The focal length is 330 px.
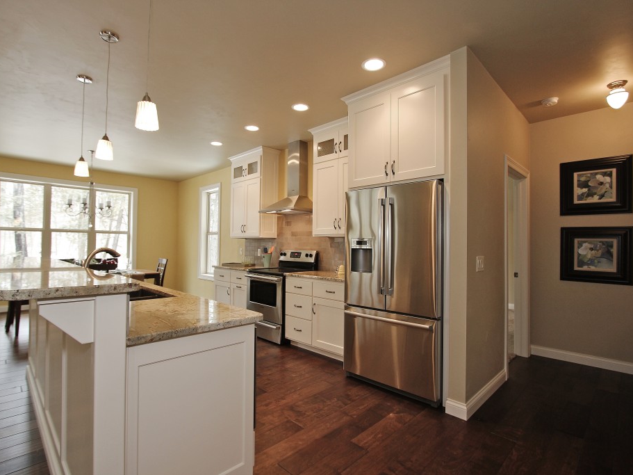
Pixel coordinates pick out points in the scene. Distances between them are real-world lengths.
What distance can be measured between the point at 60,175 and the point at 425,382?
6841 millimetres

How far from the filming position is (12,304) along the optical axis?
4.15 meters

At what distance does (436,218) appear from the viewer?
2.49 m

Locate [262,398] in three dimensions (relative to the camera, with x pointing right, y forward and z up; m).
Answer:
(-0.43, 2.59, -1.27)

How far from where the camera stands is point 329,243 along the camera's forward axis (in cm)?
424

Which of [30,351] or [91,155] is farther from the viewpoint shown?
[91,155]

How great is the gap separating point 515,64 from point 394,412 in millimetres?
2786

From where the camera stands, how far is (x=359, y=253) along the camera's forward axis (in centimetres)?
294

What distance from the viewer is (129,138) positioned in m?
4.37

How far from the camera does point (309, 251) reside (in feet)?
14.5

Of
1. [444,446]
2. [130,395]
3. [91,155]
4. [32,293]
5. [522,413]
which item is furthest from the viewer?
[91,155]

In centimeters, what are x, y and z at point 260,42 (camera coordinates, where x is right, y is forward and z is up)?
(-40, 229, 136)

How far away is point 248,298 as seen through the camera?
4359 millimetres

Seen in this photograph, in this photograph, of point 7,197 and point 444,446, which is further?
point 7,197

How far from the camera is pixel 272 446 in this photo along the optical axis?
1.98m

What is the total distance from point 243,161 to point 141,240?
3335 mm

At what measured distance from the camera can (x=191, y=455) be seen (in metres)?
1.35

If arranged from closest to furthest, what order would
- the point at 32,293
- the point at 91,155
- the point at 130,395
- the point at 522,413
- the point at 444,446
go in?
the point at 32,293
the point at 130,395
the point at 444,446
the point at 522,413
the point at 91,155

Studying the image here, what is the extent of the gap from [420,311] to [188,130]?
135 inches

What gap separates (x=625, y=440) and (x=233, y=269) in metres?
4.14

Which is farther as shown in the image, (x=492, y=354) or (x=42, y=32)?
(x=492, y=354)

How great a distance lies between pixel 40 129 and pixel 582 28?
18.0 feet

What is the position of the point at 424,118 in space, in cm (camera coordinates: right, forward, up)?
(85, 264, 93)
